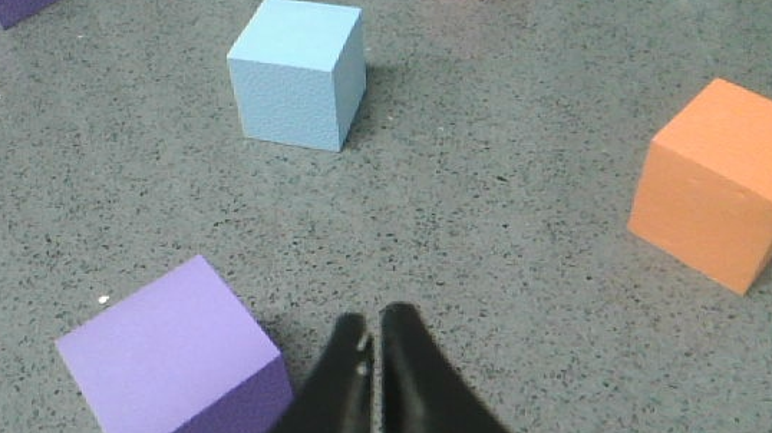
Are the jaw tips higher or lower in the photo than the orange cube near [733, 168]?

Lower.

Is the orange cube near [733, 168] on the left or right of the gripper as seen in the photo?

Right.

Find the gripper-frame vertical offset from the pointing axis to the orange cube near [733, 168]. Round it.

Down 3 cm.

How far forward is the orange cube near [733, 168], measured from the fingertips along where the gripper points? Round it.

18 cm.

